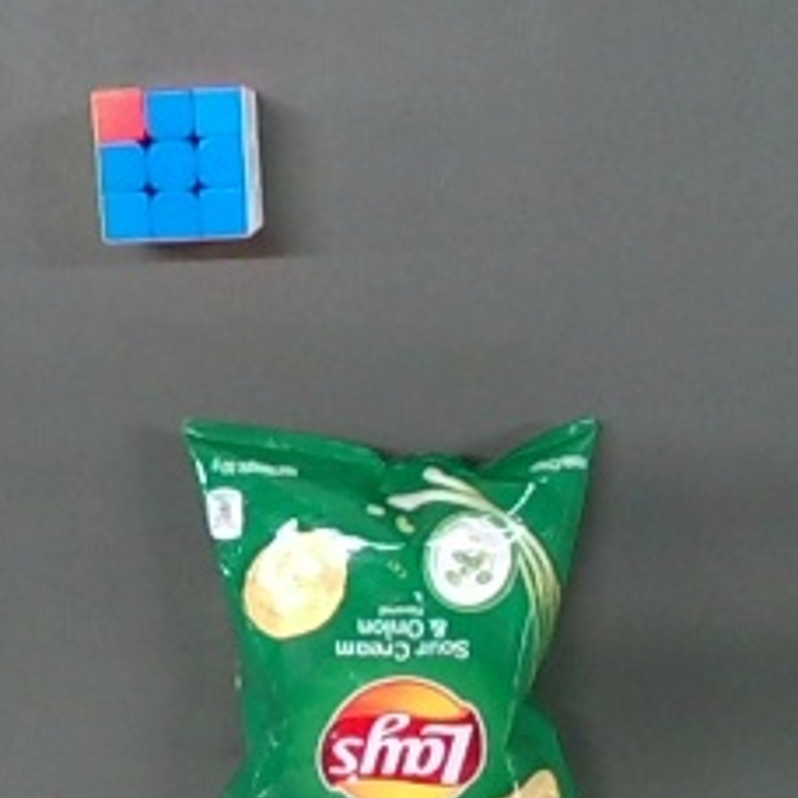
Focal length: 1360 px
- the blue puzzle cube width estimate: 59 millimeters
